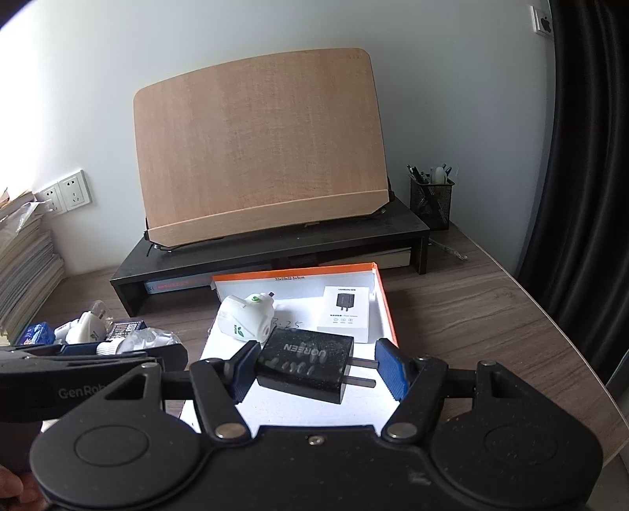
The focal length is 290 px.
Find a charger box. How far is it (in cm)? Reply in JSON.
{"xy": [344, 306], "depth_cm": 34.4}
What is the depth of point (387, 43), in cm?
41.1
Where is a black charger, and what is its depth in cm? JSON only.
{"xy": [300, 363], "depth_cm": 12.3}
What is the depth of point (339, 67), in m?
0.362
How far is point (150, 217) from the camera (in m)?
0.409
